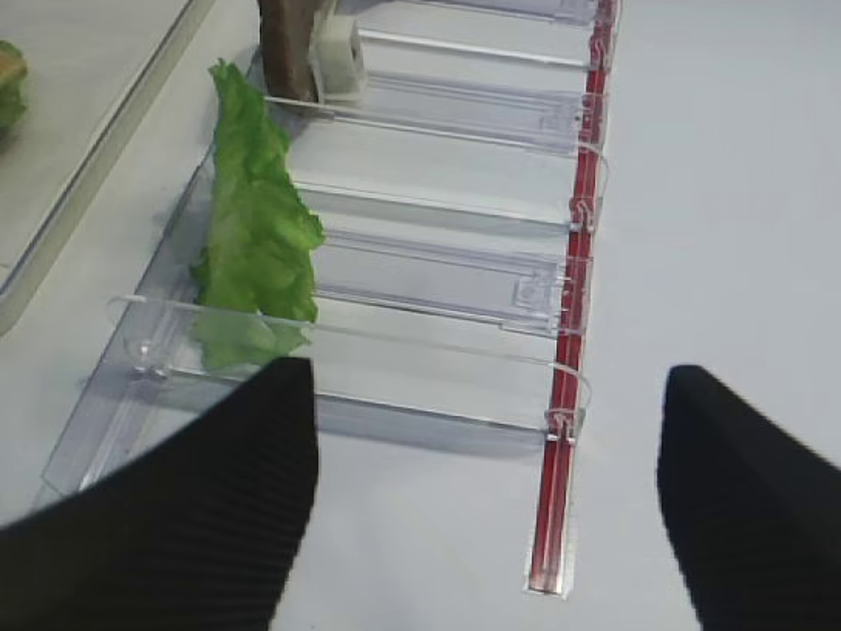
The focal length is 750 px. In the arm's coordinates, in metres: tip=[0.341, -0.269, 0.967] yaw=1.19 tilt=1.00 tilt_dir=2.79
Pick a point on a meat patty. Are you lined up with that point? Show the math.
Meat patty: at (291, 6)
Where the gripper would land if it went straight down: (508, 604)
Offset right in the image ≈ -0.092 m
Offset up in the image ≈ 0.222 m
Image right, in the arm's axes = (cos(yaw), sin(yaw)) = (cos(1.19), sin(1.19)) = (0.372, 0.928)
Image up, in the arm's axes = (-sin(yaw), cos(yaw)) = (-0.928, 0.372)
Move = offset right * image right + offset up * image up = -0.092 * (0.372, 0.928) + 0.222 * (-0.928, 0.372) = (-0.240, -0.003) m
Goal = tip + move = (0.341, -0.269) + (-0.240, -0.003) = (0.101, -0.272) m
Length of the move = sqrt((-0.240)^2 + (-0.003)^2) = 0.240 m
Lined up (within 0.02 m)? 0.240 >= 0.02, so no
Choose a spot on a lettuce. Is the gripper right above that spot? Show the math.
Lettuce: at (255, 228)
Where the gripper would land if it went straight down: (508, 604)
Offset right in the image ≈ -0.087 m
Offset up in the image ≈ 0.108 m
Image right, in the arm's axes = (cos(yaw), sin(yaw)) = (cos(1.19), sin(1.19)) = (0.372, 0.928)
Image up, in the arm's axes = (-sin(yaw), cos(yaw)) = (-0.928, 0.372)
Move = offset right * image right + offset up * image up = -0.087 * (0.372, 0.928) + 0.108 * (-0.928, 0.372) = (-0.133, -0.041) m
Goal = tip + move = (0.341, -0.269) + (-0.133, -0.041) = (0.208, -0.310) m
Length of the move = sqrt((-0.133)^2 + (-0.041)^2) = 0.139 m
Lined up (within 0.02 m)? 0.139 >= 0.02, so no
